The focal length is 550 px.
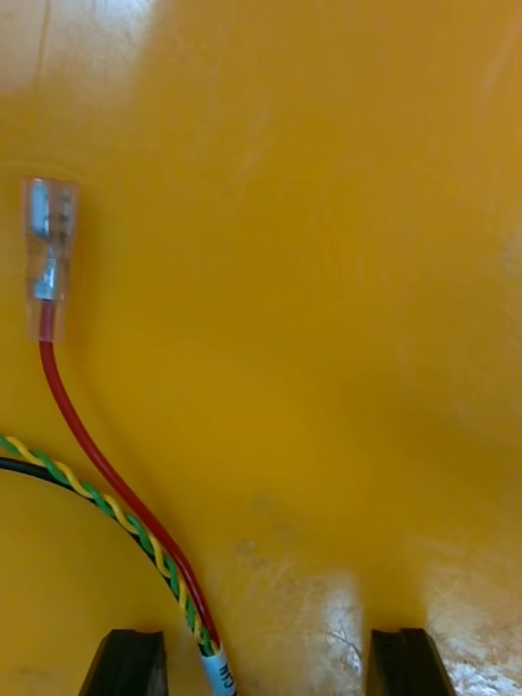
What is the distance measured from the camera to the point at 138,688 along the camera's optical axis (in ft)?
0.274

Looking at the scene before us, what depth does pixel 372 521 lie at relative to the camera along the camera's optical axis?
92mm

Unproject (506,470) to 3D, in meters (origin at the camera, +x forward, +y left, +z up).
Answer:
(0.088, -0.040, -0.020)

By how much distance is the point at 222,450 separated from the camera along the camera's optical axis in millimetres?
90

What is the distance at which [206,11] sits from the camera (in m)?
0.075

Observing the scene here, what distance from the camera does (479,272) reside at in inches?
3.17

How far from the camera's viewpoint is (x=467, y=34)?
0.073 m

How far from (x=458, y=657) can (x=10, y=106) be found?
0.118 m

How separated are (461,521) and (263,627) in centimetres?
4.1

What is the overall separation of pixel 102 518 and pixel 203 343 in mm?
37

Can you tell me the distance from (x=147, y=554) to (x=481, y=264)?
0.073 m

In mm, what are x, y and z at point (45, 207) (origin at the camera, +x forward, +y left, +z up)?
(82, 32, 21)

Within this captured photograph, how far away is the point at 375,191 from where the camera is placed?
79 mm

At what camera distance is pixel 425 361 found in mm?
84

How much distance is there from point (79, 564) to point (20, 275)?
0.172 feet

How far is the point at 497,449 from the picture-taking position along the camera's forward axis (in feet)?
0.285

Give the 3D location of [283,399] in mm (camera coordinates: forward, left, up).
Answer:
(87, -4, -8)
